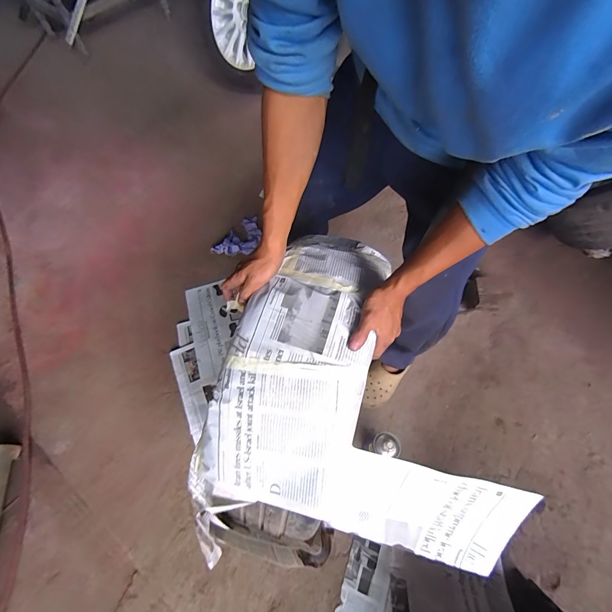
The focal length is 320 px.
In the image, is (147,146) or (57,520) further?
(147,146)

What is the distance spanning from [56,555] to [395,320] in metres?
1.10

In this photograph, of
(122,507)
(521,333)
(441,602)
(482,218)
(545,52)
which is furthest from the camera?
(521,333)

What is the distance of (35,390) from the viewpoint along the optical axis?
106.3 centimetres

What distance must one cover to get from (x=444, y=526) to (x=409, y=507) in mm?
68

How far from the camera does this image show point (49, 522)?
0.89 meters

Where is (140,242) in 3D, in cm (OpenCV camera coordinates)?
(-77.2, -29.6, 147.6)

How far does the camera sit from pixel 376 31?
25.5 cm

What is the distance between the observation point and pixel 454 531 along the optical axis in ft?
1.62

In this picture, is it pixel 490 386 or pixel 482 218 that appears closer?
pixel 482 218

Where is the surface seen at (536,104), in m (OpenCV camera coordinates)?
(0.145, -0.127, 0.200)

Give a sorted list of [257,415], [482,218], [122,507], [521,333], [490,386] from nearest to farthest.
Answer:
[482,218] → [257,415] → [122,507] → [490,386] → [521,333]

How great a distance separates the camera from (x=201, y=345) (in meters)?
1.09

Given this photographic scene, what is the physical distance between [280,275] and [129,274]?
3.747 ft

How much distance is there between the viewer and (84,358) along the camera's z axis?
1121mm

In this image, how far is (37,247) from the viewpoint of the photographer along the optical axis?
4.515 feet

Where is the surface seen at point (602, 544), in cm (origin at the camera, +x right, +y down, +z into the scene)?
(78.6, 63.4, 84.2)

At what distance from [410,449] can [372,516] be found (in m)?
0.48

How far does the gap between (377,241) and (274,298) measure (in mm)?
989

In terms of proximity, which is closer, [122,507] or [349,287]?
[349,287]

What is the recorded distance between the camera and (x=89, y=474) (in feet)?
3.01

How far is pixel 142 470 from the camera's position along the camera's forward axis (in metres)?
0.92

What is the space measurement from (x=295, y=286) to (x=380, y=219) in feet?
3.36
